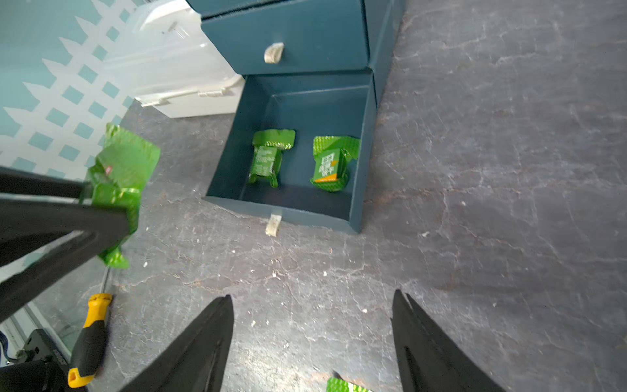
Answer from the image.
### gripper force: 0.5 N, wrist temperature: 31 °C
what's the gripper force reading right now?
the gripper force is reading 0.5 N.

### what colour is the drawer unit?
dark greyish blue

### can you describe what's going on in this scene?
a small blue drawer unit sits on a dark, marbled grey surface with one drawer pulled open and a couple of green wrapped packets inside. black gripper fingers reach in from the edges, with another green packet by the ones on the left. there's also a clear plastic container and a screwdriver over on the left side.

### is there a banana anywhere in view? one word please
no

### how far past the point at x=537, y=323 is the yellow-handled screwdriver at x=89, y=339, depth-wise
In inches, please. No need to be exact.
5

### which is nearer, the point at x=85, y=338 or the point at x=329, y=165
point at x=329, y=165

